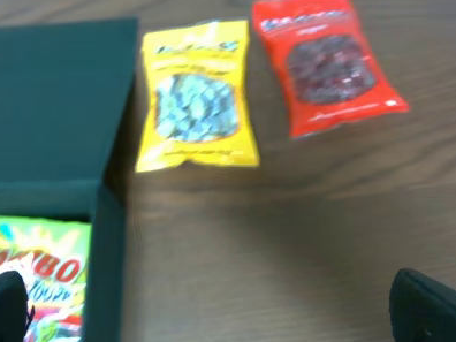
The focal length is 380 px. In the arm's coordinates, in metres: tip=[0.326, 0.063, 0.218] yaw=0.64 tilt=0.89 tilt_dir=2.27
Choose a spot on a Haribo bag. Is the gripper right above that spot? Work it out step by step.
Haribo bag: pixel (337, 90)
Spot straight below the gripper: (221, 333)
Offset right in the picture ≈ 0.113 m
Offset up in the picture ≈ 0.210 m
Picture right, in the arm's axes = (cos(yaw), sin(yaw)) = (cos(0.64), sin(0.64)) = (0.802, 0.597)
Picture up, in the arm's axes = (-sin(yaw), cos(yaw)) = (-0.597, 0.802)
Move = offset right · picture right + offset up · picture up = 0.113 · (0.802, 0.597) + 0.210 · (-0.597, 0.802) = (-0.035, 0.236) m
Target = tip + move = (0.326, 0.063) + (-0.035, 0.236) = (0.291, 0.299) m
Distance to move = √((-0.035)² + 0.236²) = 0.239 m
Lined up (within 0.02 m)? 0.239 ≥ 0.02, so no
